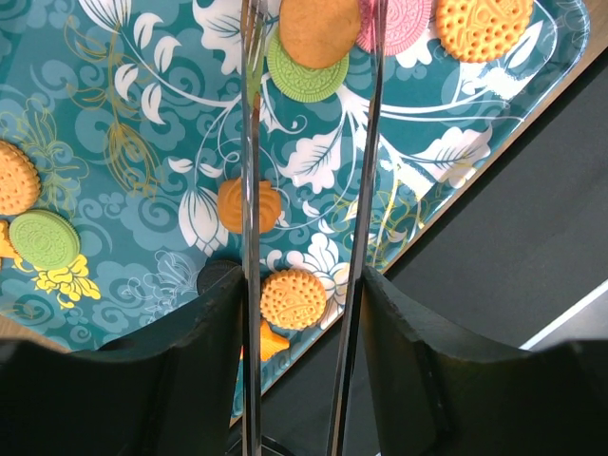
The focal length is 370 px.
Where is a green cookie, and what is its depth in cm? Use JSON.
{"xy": [302, 79], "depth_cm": 20.3}
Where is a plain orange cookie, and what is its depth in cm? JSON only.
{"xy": [319, 28], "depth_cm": 18.6}
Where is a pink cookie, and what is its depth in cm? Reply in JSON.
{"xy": [404, 24], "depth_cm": 19.4}
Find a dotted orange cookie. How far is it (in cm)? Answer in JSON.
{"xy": [483, 24], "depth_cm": 19.0}
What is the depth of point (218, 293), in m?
0.112
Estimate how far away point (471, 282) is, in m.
0.266
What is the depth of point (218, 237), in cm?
25.5
